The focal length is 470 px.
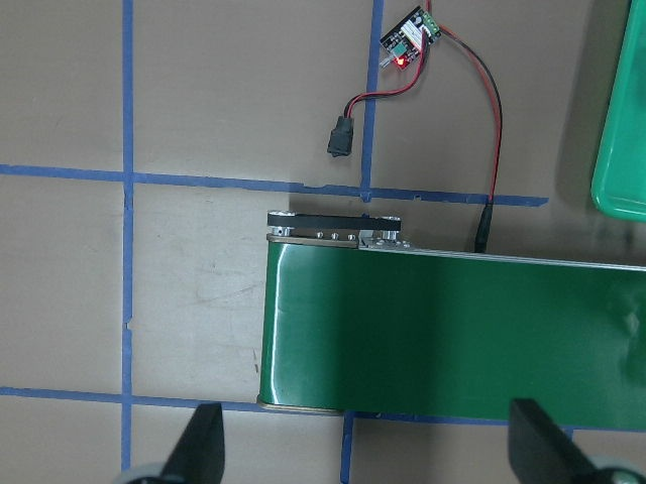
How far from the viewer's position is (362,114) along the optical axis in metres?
0.459

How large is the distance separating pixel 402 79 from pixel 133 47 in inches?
10.28

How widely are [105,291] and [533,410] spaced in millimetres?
455

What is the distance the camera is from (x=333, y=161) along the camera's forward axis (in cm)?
46.5

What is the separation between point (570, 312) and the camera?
41.3 centimetres

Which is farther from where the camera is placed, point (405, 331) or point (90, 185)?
point (90, 185)

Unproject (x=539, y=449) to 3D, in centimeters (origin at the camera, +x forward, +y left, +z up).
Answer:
(12.3, -5.6, -5.4)

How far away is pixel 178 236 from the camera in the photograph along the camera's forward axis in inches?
18.78

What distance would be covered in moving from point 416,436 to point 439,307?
179 millimetres

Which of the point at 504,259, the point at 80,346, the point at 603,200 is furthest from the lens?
the point at 80,346

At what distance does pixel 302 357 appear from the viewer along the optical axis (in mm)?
416

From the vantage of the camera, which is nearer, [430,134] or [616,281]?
[616,281]

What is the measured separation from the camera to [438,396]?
42.1 centimetres

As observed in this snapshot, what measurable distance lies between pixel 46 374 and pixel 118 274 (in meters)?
0.138

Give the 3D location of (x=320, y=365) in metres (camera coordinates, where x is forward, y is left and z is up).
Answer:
(0.417, 0.005, -0.108)

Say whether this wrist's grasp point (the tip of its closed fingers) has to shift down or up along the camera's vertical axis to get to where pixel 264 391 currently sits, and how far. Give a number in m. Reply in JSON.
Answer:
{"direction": "down", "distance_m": 0.076}

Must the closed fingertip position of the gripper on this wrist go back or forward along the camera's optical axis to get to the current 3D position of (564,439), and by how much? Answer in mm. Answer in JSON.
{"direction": "back", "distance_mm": 42}

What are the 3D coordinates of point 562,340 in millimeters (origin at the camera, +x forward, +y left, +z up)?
(416, -211, -86)

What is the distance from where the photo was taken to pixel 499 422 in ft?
1.648

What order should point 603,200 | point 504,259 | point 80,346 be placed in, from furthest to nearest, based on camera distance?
1. point 80,346
2. point 603,200
3. point 504,259

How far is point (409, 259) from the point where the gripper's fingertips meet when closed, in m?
0.257

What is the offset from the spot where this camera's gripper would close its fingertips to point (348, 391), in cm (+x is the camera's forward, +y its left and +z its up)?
(25.9, -0.8, -7.5)

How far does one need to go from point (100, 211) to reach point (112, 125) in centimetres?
8.7

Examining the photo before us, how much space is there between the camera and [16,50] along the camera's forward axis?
1.485 feet

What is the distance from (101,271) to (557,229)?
468mm

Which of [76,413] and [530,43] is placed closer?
[530,43]

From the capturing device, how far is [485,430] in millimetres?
503
